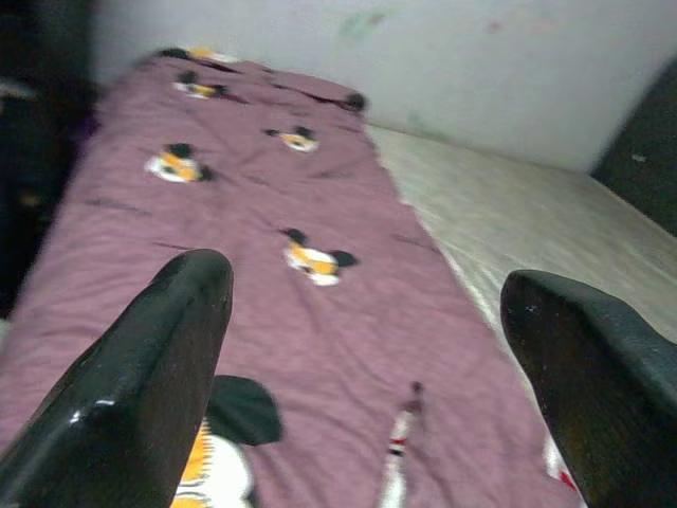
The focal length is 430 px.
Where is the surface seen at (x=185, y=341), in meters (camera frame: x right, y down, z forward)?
(-0.026, 0.014, 0.072)

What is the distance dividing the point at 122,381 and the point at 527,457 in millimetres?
558

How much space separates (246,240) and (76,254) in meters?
0.230

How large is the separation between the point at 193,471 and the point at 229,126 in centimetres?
77.2

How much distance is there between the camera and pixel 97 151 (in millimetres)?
790

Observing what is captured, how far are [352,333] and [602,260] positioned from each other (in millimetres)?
856

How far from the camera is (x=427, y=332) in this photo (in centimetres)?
63.1

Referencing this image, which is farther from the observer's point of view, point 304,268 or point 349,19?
point 349,19

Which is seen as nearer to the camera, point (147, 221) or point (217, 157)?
point (147, 221)

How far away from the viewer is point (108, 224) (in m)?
0.622

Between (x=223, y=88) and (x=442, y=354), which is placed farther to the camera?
(x=223, y=88)

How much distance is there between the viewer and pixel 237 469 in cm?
39.7

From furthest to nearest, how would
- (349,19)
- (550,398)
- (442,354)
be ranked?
(349,19)
(442,354)
(550,398)

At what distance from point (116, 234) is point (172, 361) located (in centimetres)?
61.8

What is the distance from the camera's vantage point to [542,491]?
0.465 m

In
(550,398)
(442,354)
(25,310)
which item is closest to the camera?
(550,398)

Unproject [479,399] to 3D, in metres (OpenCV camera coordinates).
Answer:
(0.176, 0.185, 0.550)

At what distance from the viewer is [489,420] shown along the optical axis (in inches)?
18.63

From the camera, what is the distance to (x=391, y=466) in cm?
43.4

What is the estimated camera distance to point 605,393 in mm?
66

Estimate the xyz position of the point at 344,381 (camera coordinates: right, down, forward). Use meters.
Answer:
(0.003, 0.151, 0.514)

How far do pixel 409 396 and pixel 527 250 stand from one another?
2.084 ft

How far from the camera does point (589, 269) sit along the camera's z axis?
1044 millimetres
